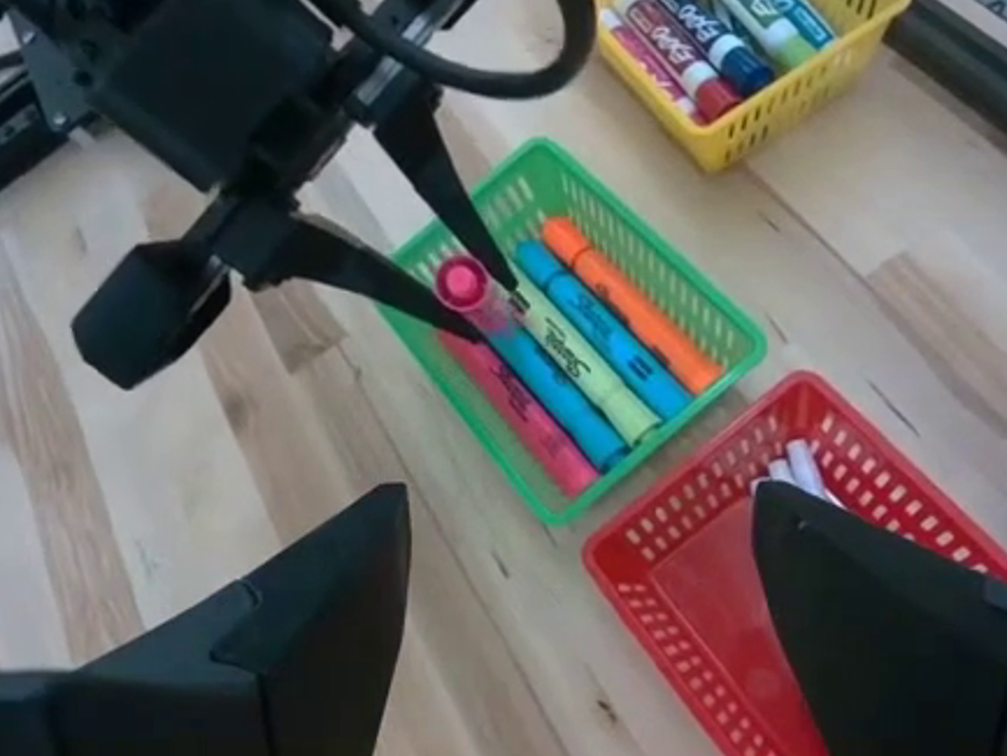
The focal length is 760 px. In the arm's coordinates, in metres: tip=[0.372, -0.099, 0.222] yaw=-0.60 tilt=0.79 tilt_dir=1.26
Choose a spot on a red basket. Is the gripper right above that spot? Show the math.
Red basket: at (670, 559)
Going straight down, the gripper lands at: (691, 625)
Offset right in the picture ~ -0.006 m
Offset up in the picture ~ 0.027 m
Picture right, in the arm's axes = (cos(yaw), sin(yaw)) = (cos(-0.60), sin(-0.60)) = (0.825, -0.565)
Picture up, in the arm's axes = (-sin(yaw), cos(yaw)) = (0.565, 0.825)
Move = offset right * picture right + offset up * picture up = -0.006 * (0.825, -0.565) + 0.027 * (0.565, 0.825) = (0.010, 0.026) m
Target = tip + move = (0.372, -0.099) + (0.010, 0.026) = (0.382, -0.073) m
Distance to move = sqrt(0.010**2 + 0.026**2) = 0.028 m
Lined up (within 0.02 m)? 0.028 >= 0.02, so no
